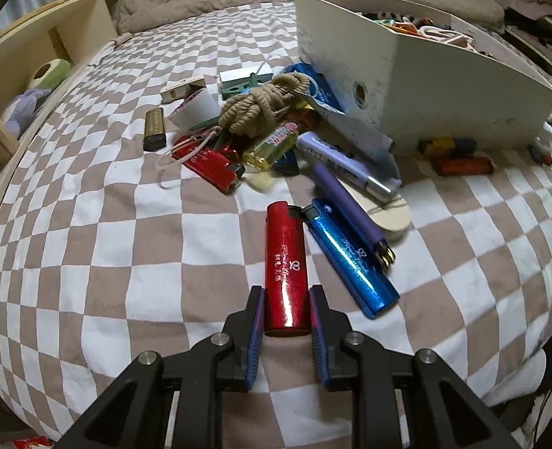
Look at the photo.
Give the depth of the glossy red lighter at pixel <286, 267> relative to the camera. I need it in inches. Format: JSON
=> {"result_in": 4.8}
I'm wondering how far the cream box container at pixel <416, 77> is from the yellow bottle at pixel <274, 146>. I need it in inches. Format: JSON
=> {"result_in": 4.5}
Let me know how far beyond the cream box container at pixel <416, 77> the point at <125, 110> sits along the viewing direction. I need it in inches. Format: JSON
=> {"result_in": 5.5}
Which is the more faraway one, the point at <182, 73> or the blue lighter at pixel <350, 256>? Format: JSON
=> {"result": "point at <182, 73>"}
Estimate the distance that separates the gold lighter at pixel <154, 128> and the glossy red lighter at pixel <286, 267>. I need it in inches. Format: JSON
=> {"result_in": 7.7}
What's the range from the camera to the gold lighter at pixel <154, 128> (inches)? Format: JSON
=> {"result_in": 8.2}
